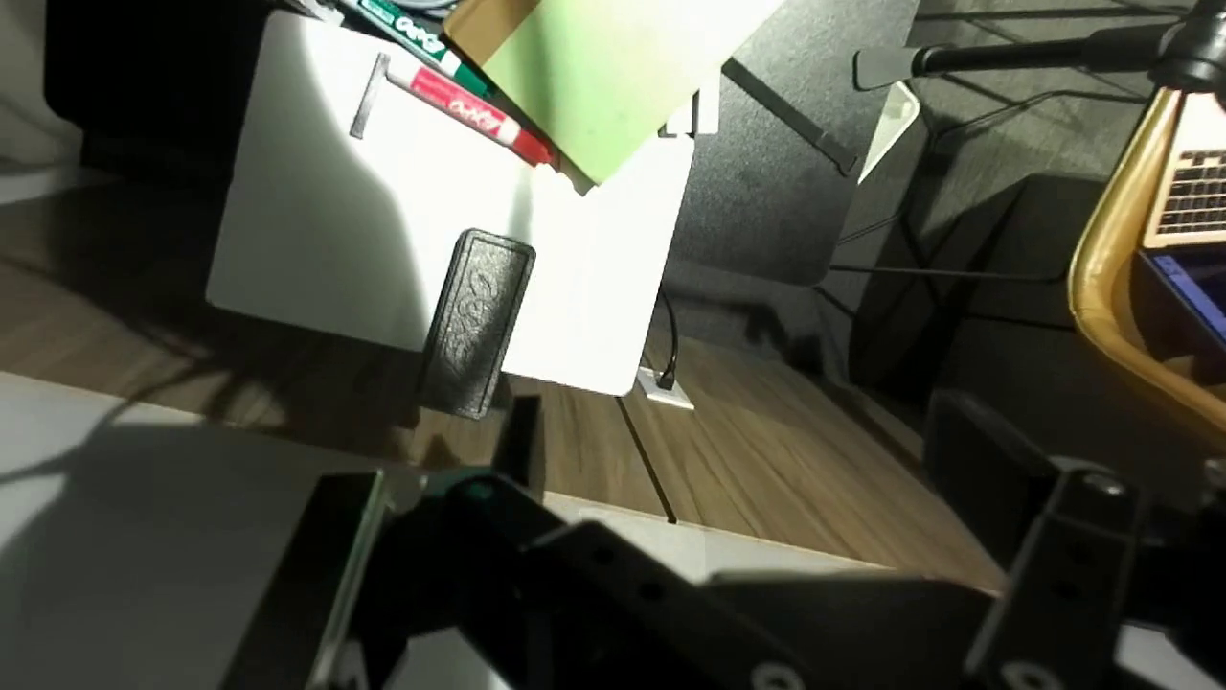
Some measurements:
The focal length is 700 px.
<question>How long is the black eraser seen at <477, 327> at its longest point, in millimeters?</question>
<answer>126 mm</answer>
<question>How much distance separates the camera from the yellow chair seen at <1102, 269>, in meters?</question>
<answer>0.91 m</answer>
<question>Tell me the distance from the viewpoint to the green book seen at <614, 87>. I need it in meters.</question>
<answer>0.46 m</answer>
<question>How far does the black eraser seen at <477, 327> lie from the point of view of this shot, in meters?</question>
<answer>0.48 m</answer>
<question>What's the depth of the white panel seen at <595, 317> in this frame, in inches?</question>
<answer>20 in</answer>
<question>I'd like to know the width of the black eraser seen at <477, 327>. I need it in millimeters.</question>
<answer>52 mm</answer>
